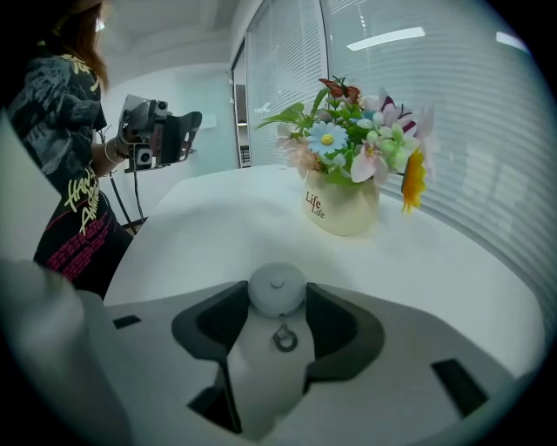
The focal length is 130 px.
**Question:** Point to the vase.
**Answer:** (341,206)

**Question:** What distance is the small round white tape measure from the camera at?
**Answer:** 9.5 cm

